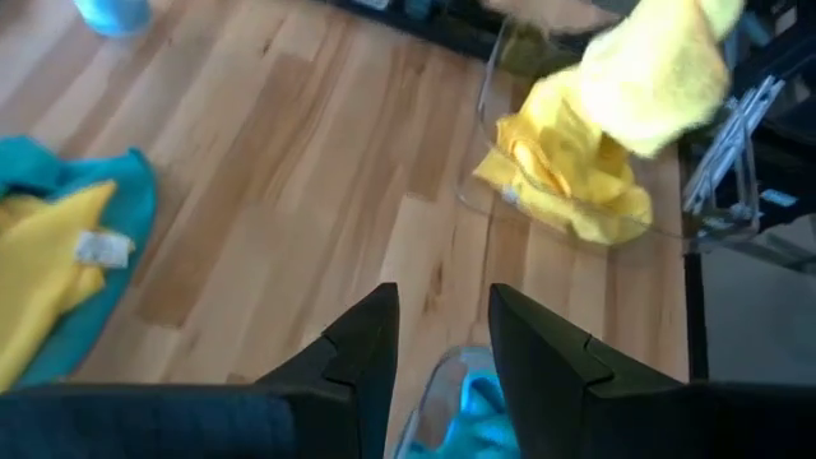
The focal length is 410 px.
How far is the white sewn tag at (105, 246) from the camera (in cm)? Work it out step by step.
Real span: about 2.4 cm
Opposite edges: (101, 265), (108, 232)
Span in pixels = sqrt((108 - 101)^2 + (265 - 232)^2) = 34 px
Distance from the camera = focal length * real span / span in pixels = 410 * 2.4 / 34 = 28.9 cm
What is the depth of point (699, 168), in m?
0.476
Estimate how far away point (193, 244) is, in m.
0.334
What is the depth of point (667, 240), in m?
0.450
